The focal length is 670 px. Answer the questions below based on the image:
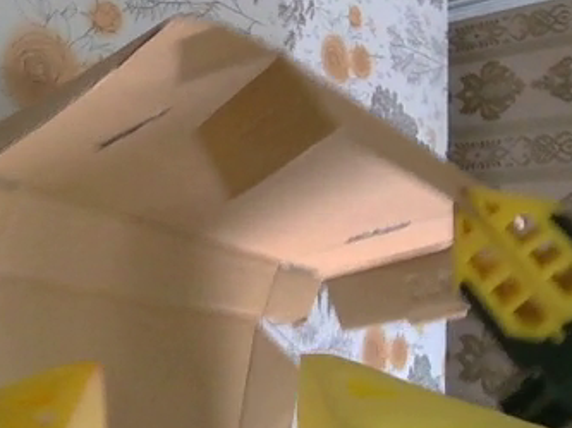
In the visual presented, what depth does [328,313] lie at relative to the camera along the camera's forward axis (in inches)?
20.41

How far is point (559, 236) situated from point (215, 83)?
0.466ft

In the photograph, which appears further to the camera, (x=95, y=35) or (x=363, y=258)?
(x=363, y=258)

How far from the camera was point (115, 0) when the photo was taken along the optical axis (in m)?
0.36

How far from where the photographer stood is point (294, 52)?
0.50m

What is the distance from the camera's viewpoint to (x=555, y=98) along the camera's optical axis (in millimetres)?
715

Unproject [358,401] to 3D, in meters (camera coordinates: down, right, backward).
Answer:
(0.021, 0.008, -0.081)

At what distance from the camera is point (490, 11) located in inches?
30.22

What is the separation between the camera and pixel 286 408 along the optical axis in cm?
43.2

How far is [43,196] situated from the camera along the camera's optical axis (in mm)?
285

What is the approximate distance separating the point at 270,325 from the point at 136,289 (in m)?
0.14

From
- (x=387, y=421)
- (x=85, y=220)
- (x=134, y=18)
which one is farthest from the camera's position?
(x=134, y=18)

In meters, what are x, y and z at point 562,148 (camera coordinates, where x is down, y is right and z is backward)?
(-0.067, 0.271, -0.702)

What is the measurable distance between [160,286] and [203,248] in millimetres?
33

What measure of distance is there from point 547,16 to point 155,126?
2.049 ft

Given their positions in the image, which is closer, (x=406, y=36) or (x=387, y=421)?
(x=387, y=421)

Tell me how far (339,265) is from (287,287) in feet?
0.12

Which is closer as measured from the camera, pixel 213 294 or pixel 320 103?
pixel 320 103

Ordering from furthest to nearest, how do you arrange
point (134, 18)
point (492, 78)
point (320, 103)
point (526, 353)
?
point (492, 78) > point (134, 18) > point (526, 353) > point (320, 103)

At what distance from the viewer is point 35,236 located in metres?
0.29

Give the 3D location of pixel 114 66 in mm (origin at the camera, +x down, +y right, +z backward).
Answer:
(-44, -51, -192)

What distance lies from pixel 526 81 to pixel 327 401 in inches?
28.29

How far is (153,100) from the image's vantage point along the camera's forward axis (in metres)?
0.21
